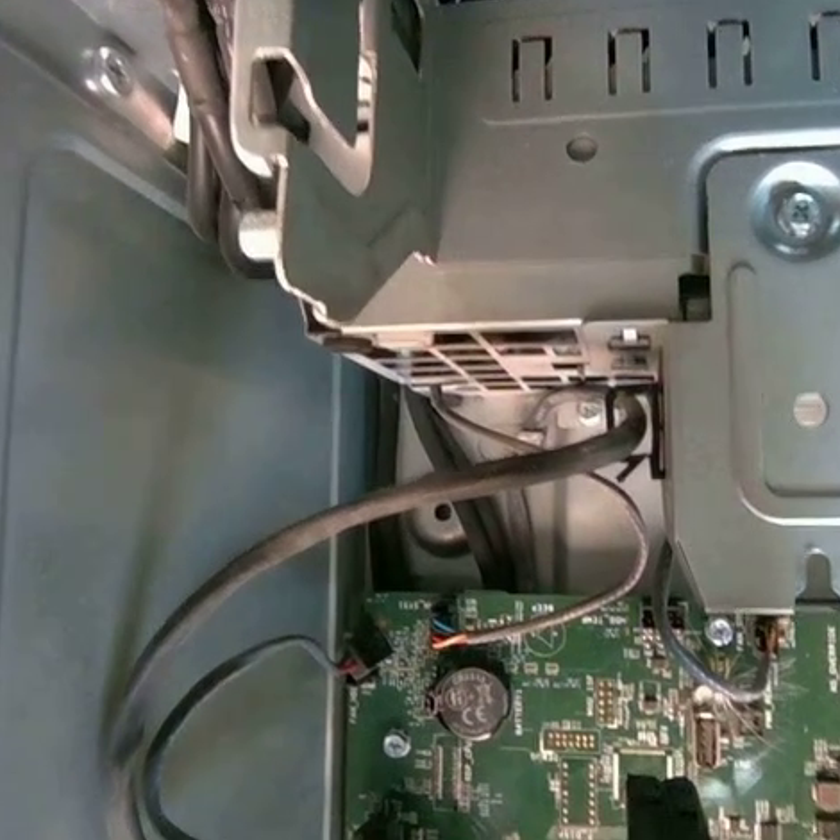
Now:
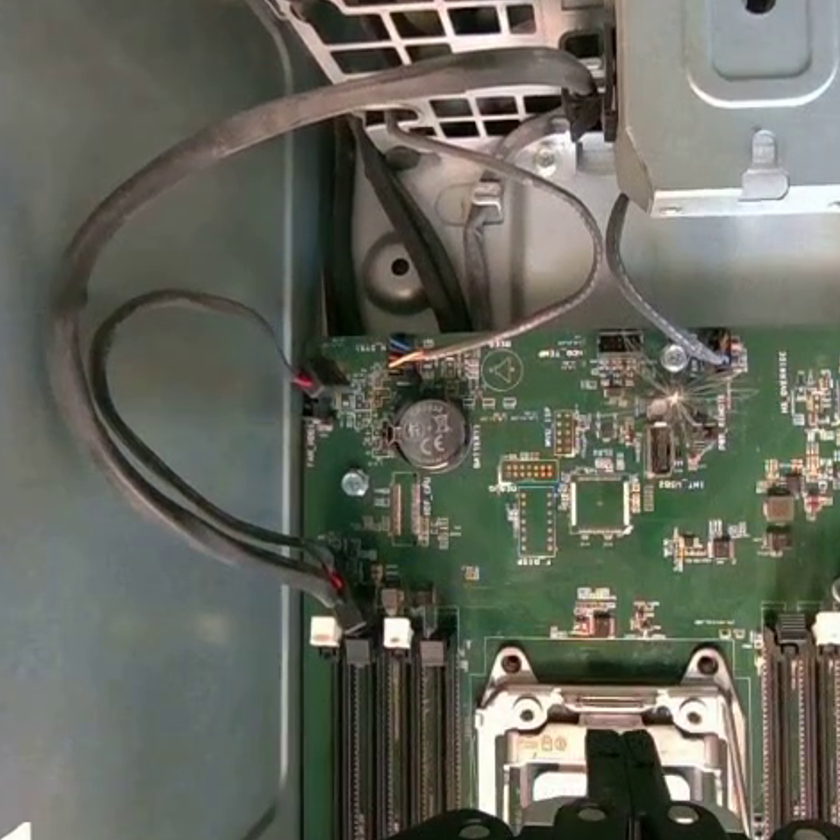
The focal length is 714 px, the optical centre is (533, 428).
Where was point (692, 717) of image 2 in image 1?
out of view
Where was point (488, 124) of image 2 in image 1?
[531, 385]
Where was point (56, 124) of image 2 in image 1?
[118, 555]
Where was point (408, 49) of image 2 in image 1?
[456, 361]
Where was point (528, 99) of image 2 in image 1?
[571, 377]
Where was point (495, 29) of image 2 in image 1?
[542, 353]
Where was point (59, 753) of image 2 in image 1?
out of view
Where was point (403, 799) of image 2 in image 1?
out of view
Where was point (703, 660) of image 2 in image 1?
out of view
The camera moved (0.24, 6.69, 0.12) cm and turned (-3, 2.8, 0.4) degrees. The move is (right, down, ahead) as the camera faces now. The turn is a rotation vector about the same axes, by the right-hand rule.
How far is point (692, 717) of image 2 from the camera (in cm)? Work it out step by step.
Match in image 1: out of view, so can't triangulate
Depth ≈ 19.4 cm
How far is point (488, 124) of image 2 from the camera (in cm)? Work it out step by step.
Match in image 1: (531, 385)
Lens distortion: small
Corrected for the turn = (531, 385) rotated by (3, -2.8, -0.4) degrees = (496, 347)
Parallax in y = 347 - 124 = 223 px
Pixels from centre = 347 - 428 = -81 px
Depth = (focal length · move down - pixels from centre · move ahead) / parallax = (714 · 6.69 - (-81) · 0.12) / 223 = (4776.66 - (-9.72)) / 223 = 4786.38 / 223 = 21.5 cm
